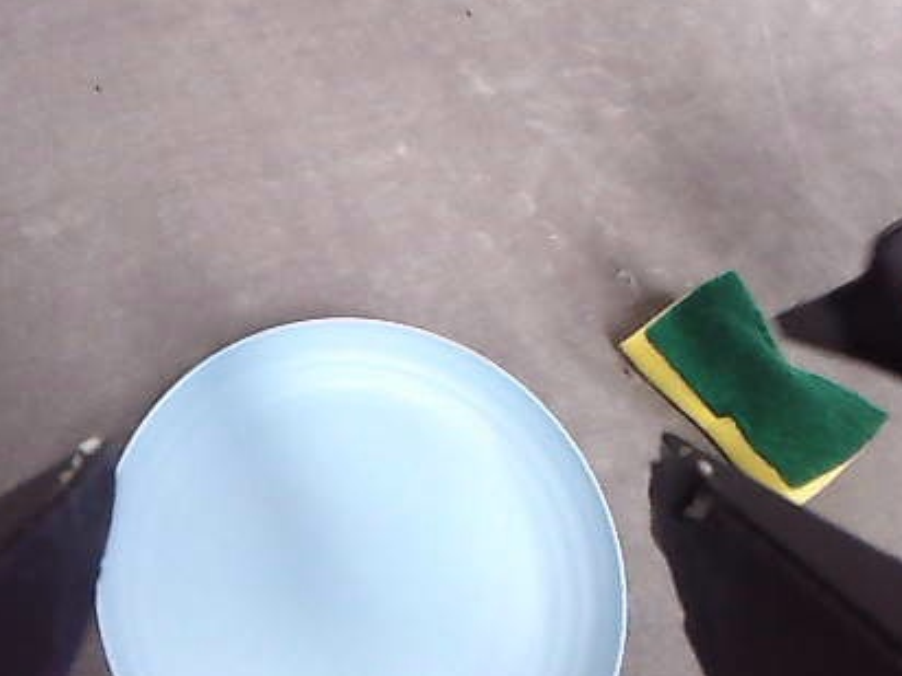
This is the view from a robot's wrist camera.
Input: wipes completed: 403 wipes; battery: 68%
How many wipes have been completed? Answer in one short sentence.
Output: 403 wipes have been completed.
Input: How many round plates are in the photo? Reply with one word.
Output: One
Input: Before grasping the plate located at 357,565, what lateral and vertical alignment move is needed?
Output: Adjust 0.011 m left and 0.176 m down.
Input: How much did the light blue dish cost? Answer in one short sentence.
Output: I can't tell its price from the photo.
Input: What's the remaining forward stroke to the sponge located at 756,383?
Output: The sponge located at 756,383 is 0.296 m ahead.
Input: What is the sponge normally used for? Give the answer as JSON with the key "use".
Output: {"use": "scrubbing and cleaning dishes or surfaces"}
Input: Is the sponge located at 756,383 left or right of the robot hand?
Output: I'm going with right.
